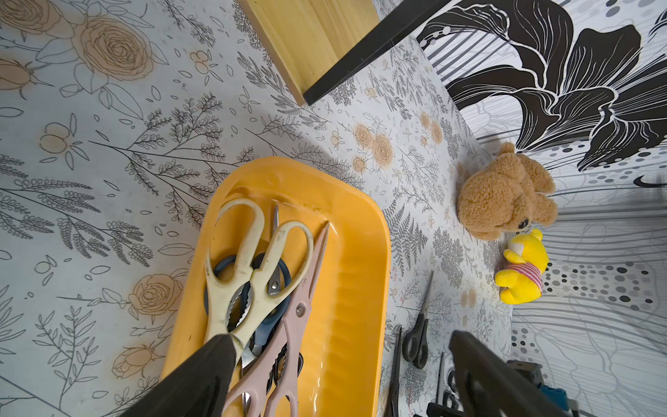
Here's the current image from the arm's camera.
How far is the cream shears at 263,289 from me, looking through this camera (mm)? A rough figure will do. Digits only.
182

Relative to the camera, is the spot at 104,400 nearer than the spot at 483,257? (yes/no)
Yes.

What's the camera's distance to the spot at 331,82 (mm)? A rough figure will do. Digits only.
208

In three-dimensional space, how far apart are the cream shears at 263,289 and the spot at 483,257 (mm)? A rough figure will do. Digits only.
541

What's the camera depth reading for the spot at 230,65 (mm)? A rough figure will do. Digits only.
208

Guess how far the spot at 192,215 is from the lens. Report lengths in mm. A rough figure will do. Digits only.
181

